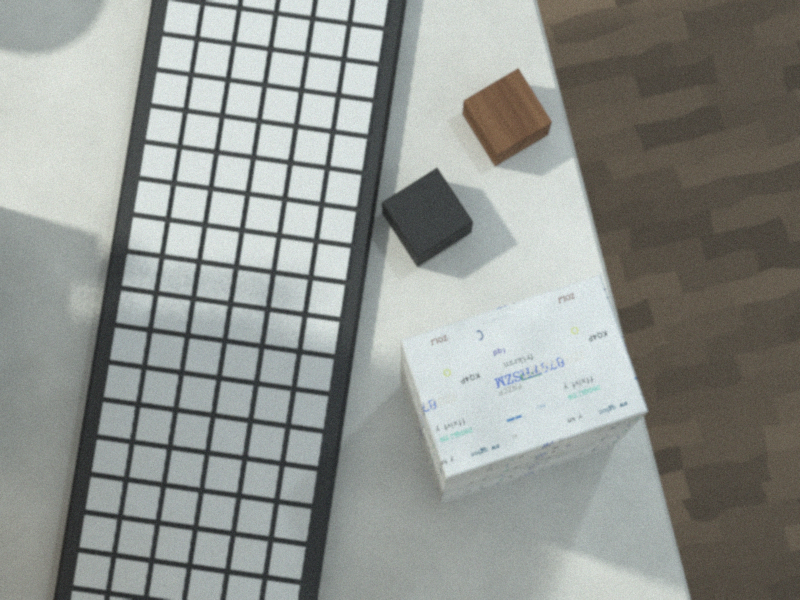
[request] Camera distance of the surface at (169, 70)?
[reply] roughly 1.30 m
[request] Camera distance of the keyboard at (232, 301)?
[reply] roughly 1.28 m
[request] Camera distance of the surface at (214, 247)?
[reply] roughly 1.28 m
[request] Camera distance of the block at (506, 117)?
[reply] roughly 1.28 m
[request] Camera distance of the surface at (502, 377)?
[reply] roughly 1.11 m
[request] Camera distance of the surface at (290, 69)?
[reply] roughly 1.30 m
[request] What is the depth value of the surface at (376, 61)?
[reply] roughly 1.30 m
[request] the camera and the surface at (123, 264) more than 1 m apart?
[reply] yep
